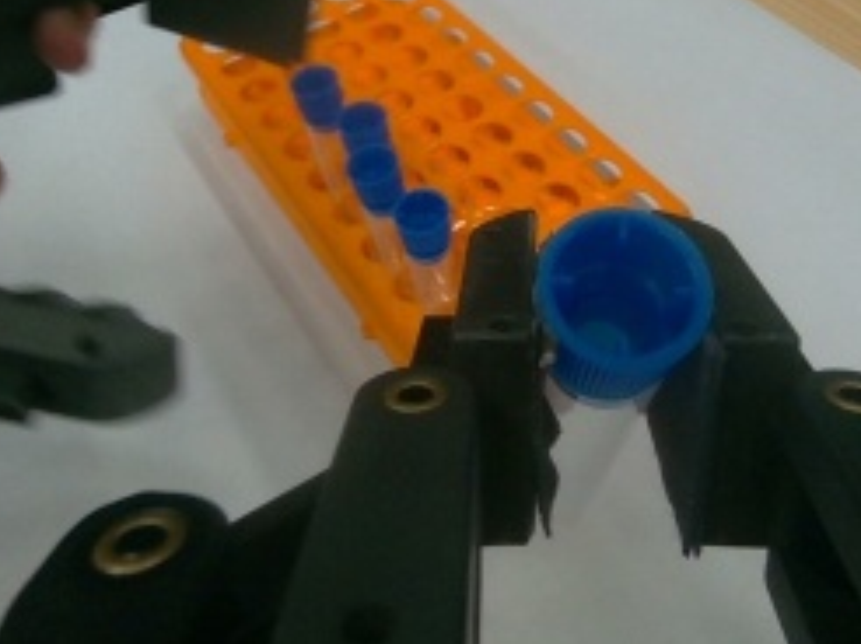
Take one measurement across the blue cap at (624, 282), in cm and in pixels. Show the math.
Real size ≈ 1.9 cm
Edge pixels: (624, 211), (624, 397)
Size in the image = 397 - 211 = 186 px
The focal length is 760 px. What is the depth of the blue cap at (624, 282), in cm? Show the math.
Depth = focal length · real size / size in the image = 760 · 1.9 / 186 = 7.8 cm
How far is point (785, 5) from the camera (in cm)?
49.5
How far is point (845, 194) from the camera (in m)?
0.37
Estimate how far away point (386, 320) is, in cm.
27.6
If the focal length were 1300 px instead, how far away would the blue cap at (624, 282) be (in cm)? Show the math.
Depth = focal length · real size / size in the image = 1300 · 1.9 / 186 = 13.3 cm
